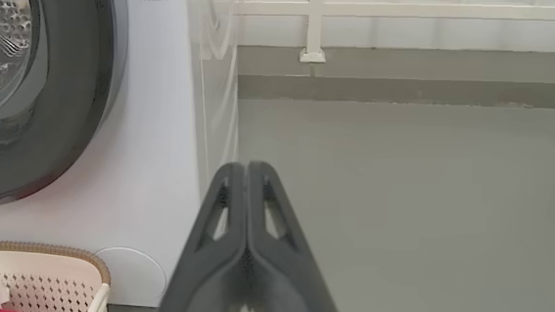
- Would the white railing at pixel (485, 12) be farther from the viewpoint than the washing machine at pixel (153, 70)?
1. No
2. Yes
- 2
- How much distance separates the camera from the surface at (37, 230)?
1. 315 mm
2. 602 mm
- 2
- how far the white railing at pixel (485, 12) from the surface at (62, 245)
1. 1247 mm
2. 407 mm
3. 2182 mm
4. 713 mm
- 1
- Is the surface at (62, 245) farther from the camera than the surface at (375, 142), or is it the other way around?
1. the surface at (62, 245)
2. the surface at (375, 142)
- 2
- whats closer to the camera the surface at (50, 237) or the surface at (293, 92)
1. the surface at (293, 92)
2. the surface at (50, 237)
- 2
